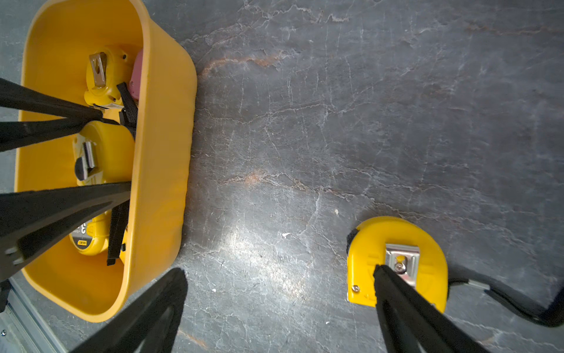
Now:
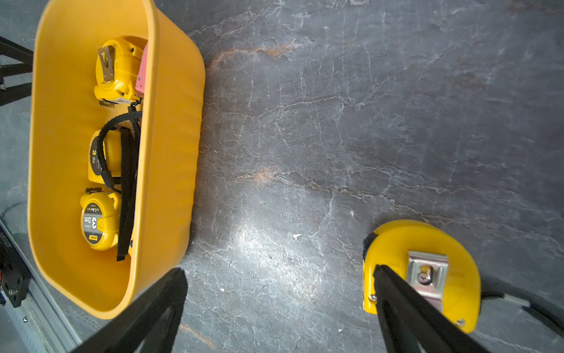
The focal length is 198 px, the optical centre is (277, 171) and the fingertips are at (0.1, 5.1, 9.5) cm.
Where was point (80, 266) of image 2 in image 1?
[68, 272]
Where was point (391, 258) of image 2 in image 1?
[371, 251]
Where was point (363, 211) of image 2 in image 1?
[346, 210]
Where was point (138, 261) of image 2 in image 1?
[132, 264]
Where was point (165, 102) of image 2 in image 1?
[159, 108]
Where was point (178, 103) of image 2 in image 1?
[171, 109]
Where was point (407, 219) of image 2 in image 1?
[386, 216]
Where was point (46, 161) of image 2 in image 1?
[32, 166]
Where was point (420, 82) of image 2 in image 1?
[394, 92]
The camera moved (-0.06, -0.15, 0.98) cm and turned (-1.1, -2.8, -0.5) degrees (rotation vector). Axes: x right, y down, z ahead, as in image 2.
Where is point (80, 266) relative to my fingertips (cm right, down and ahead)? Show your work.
Match in image 1: (68, 272)
Lens distortion: small
Without the rotation = (68, 272) rotated by (1.1, 2.8, 0.5) degrees = (88, 261)
Parallax in x = 88 - 80 = 8 px, too small to triangulate
Depth: about 20.1 cm
Right of the camera: about -20.2 cm
Down from the camera: about 9.1 cm
Offset = (right, down, depth) - fingertips = (-20.2, 9.1, 20.1) - (0.1, 5.1, 9.5) = (-20.3, 4.0, 10.6) cm
Between the fingers? no
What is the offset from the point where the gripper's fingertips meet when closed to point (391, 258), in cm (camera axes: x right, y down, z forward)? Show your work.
Match in image 1: (371, 251)
Lens distortion: small
Without the rotation = (371, 251) rotated by (1.1, 2.8, 0.5) degrees = (382, 249)
Parallax in x = 382 - 391 = -9 px, too small to triangulate
Depth: about 11.9 cm
Right of the camera: about 6.8 cm
Down from the camera: about 4.9 cm
Offset = (right, down, depth) - fingertips = (6.8, 4.9, 11.9) - (0.1, 5.1, 9.5) = (6.7, -0.2, 2.4) cm
Between the fingers? no
